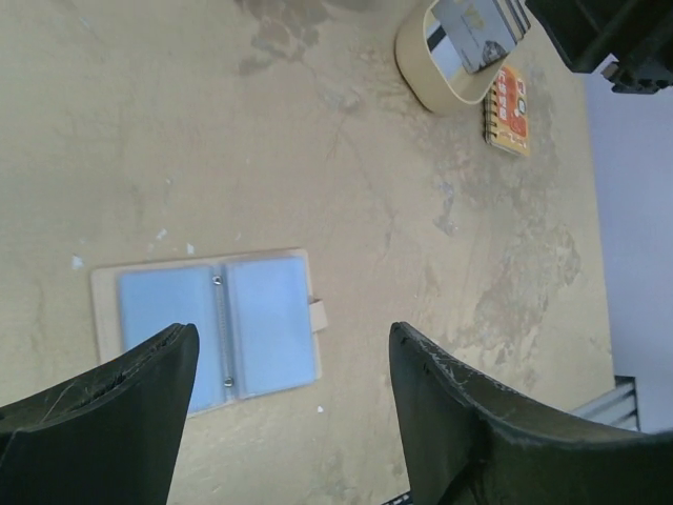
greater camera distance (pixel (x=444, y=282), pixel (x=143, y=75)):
pixel (x=444, y=282)
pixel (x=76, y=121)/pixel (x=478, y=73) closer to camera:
pixel (x=76, y=121)
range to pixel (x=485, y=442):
69 millimeters
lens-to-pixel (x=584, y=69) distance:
282 millimeters
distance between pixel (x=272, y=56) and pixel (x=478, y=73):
256 millimeters
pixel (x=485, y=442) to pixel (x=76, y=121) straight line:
291 millimeters
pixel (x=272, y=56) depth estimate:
359 millimeters
